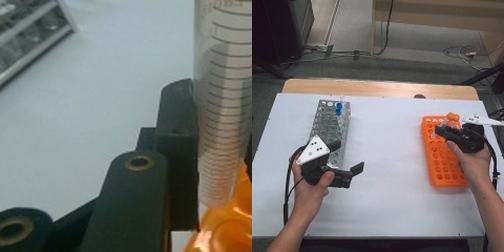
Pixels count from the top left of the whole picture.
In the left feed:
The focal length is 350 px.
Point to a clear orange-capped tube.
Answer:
[233,82]

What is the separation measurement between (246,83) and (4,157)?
25.9 cm

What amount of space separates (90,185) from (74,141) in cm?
4.7

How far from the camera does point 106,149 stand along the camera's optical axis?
26.7 centimetres

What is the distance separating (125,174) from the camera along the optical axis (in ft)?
0.234

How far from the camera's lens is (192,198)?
0.080m

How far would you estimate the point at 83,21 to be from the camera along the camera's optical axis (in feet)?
1.300

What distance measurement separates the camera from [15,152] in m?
0.298

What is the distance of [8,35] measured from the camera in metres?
0.343

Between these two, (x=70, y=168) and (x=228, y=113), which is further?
(x=70, y=168)

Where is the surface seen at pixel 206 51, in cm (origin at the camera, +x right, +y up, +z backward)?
(1.6, 1.5, -6.9)

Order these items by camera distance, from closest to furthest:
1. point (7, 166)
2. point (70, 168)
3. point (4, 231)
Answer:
point (4, 231), point (70, 168), point (7, 166)

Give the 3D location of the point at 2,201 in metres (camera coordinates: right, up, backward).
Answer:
(-0.085, -0.053, -0.269)

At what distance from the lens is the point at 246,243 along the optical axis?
0.141 meters

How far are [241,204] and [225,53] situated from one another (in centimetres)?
10.4

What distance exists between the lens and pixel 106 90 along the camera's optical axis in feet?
1.016

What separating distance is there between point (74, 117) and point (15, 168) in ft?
0.192

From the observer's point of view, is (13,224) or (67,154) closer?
(13,224)
